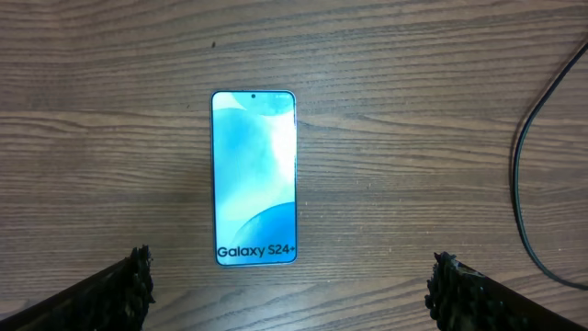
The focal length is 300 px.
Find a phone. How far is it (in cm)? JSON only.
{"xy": [254, 114], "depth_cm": 26.6}
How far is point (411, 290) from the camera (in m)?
0.304
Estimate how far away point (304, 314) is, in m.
0.291
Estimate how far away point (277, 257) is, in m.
0.275
